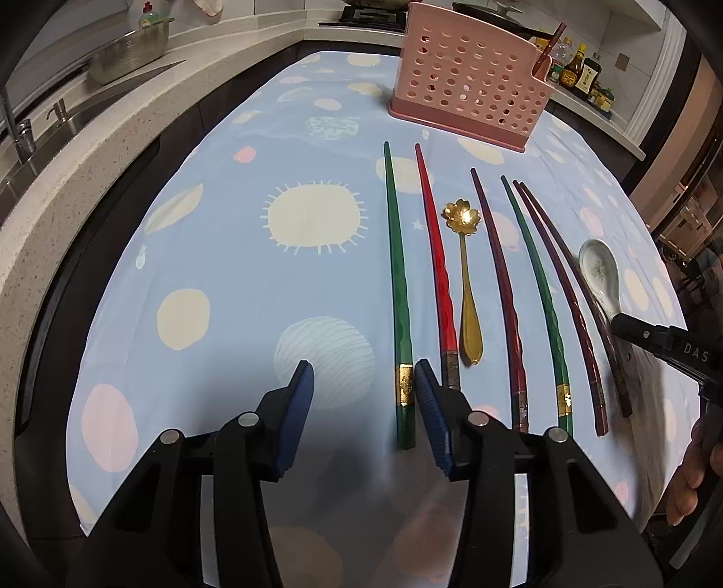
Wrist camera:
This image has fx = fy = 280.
How far is the gold flower spoon near 465,289 located from the red chopstick near 436,258?
Options: 0.5 inches | 0.3 inches | 1.0 inches | 0.1 inches
1.0 inches
Report the depth value at the gold flower spoon near 465,289.
Options: 27.4 inches | 6.2 inches | 13.0 inches
6.2 inches
Say how far the worktop near 217,253 is from the green chopstick near 398,281.
Options: 4.2 inches | 8.3 inches
4.2 inches
